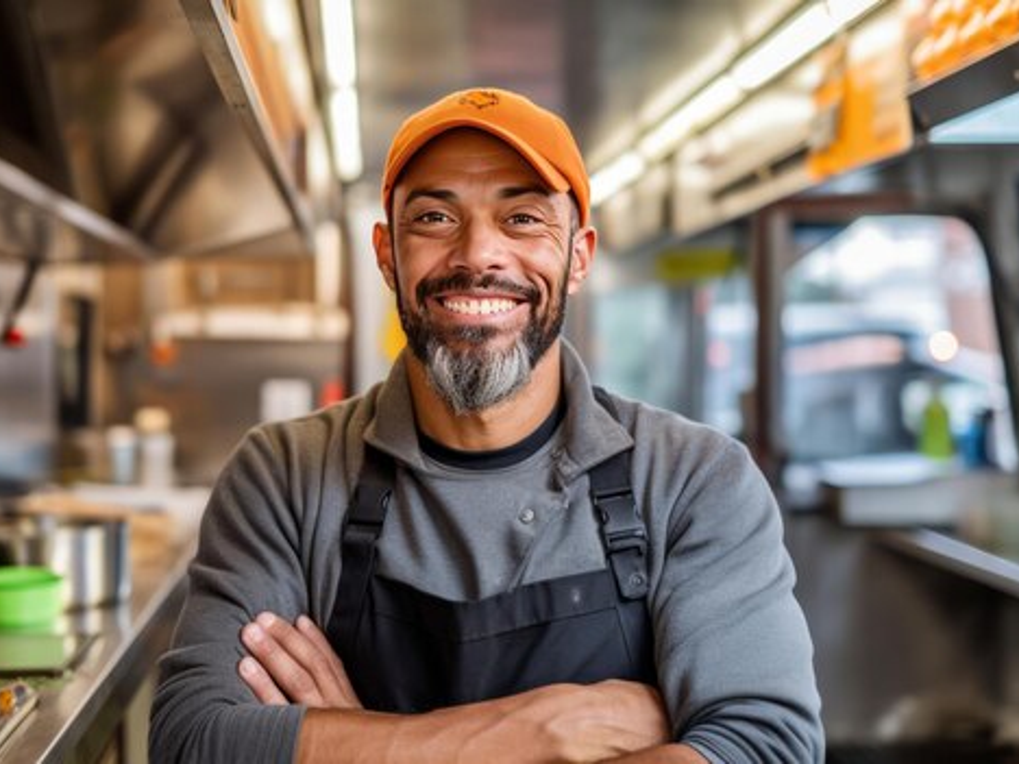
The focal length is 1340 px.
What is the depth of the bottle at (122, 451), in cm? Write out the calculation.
Opposite edges: (121, 425), (123, 484)
Actual span ≈ 24.1 cm
Apparent span = √((123 − 121)² + (484 − 425)²) = 59 px
Distance = focal length × actual span ÷ apparent span = 1340 × 24.1 ÷ 59 = 547.4 cm
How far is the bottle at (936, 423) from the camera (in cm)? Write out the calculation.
Opposite edges: (935, 387), (943, 460)
Actual span ≈ 29.5 cm
Apparent span = √((943 − 935)² + (460 − 387)²) = 73 px
Distance = focal length × actual span ÷ apparent span = 1340 × 29.5 ÷ 73 = 541.5 cm
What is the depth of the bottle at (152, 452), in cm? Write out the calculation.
Opposite edges: (152, 405), (158, 488)
Actual span ≈ 33.9 cm
Apparent span = √((158 − 152)² + (488 − 405)²) = 83 px
Distance = focal length × actual span ÷ apparent span = 1340 × 33.9 ÷ 83 = 547.3 cm
